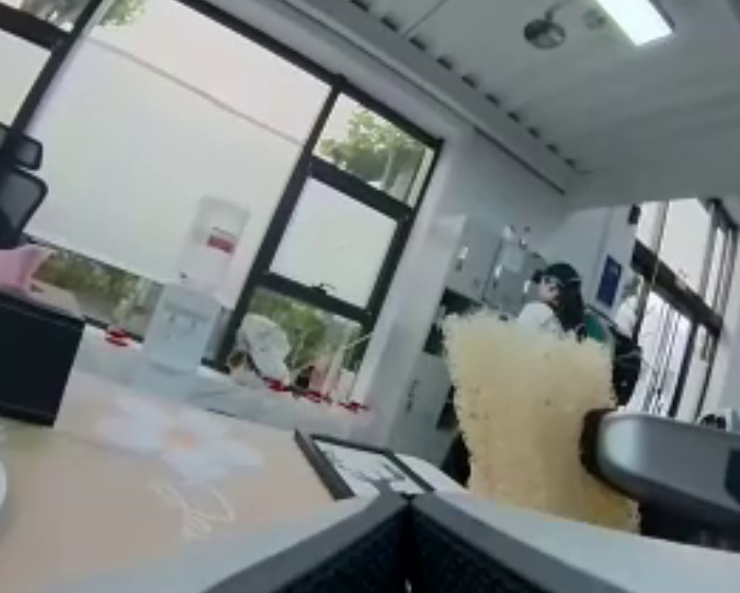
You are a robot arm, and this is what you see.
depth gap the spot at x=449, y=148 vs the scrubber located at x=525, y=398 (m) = 3.21
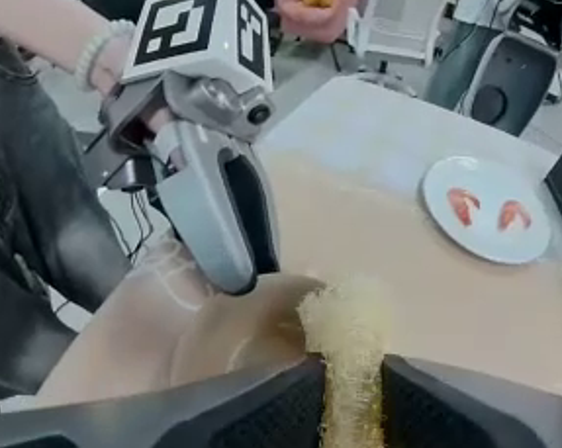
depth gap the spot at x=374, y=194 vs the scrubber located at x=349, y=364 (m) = 0.20
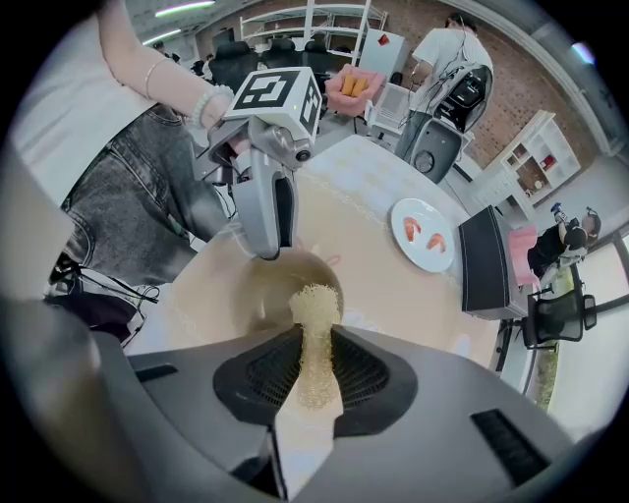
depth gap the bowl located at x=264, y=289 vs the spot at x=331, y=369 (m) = 0.09
